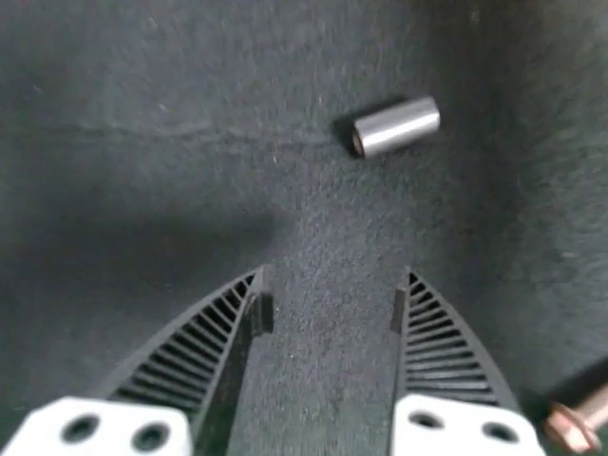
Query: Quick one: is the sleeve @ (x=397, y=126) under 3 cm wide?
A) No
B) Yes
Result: B
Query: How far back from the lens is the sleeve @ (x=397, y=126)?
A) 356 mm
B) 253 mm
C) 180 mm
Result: C
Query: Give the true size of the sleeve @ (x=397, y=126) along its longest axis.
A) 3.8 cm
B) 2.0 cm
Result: A
